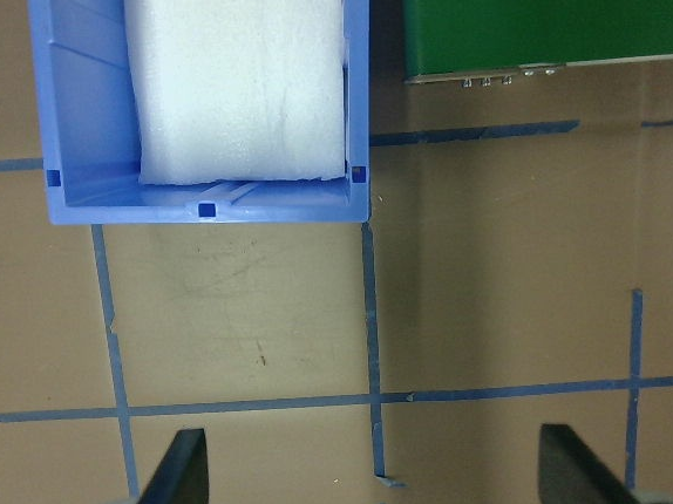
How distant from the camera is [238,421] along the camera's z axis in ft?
1.706

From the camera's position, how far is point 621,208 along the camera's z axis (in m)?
0.479

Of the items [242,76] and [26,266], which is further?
[26,266]

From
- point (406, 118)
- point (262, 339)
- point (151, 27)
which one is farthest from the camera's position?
point (262, 339)

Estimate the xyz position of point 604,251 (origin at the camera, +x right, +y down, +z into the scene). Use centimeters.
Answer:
(23.8, -0.1, 48.7)

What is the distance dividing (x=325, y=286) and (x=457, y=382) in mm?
155

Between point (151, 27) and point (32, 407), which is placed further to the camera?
point (32, 407)

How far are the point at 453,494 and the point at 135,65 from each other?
0.482 meters

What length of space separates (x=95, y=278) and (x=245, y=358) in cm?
15.5

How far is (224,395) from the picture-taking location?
515 millimetres

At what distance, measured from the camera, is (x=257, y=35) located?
1.367ft

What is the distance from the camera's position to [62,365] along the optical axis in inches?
20.04

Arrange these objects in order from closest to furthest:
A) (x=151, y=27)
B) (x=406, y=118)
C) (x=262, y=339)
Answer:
(x=151, y=27) < (x=406, y=118) < (x=262, y=339)

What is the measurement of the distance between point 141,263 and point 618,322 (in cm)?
43.7

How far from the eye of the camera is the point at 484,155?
470 millimetres

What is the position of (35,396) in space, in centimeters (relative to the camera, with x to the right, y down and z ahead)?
(-28.7, 13.8, 51.5)

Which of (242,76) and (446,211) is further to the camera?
(446,211)

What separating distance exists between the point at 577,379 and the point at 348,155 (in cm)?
33.1

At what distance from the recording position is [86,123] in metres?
0.365

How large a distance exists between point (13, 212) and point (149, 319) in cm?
15.3

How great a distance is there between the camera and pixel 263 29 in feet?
1.365

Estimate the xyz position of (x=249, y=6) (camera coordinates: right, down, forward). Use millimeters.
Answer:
(-67, -188, 413)

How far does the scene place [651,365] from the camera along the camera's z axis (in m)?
0.509
